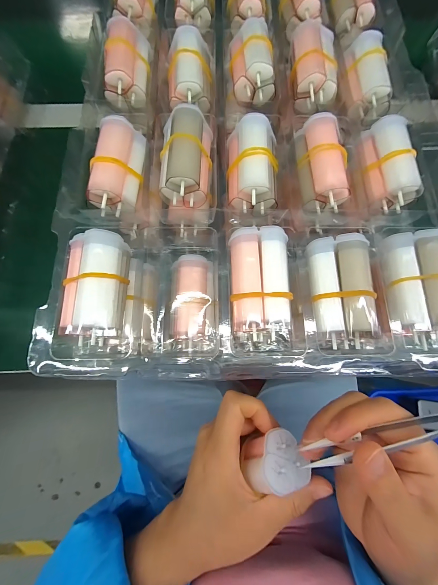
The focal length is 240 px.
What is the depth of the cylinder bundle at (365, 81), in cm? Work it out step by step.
Edge pixels: (364, 30), (368, 122)
Physical size ≈ 7.9 cm
Size in the image = √((368 − 364)² + (122 − 30)²) = 92 px
Depth = focal length × physical size / size in the image = 240 × 7.9 / 92 = 20.6 cm
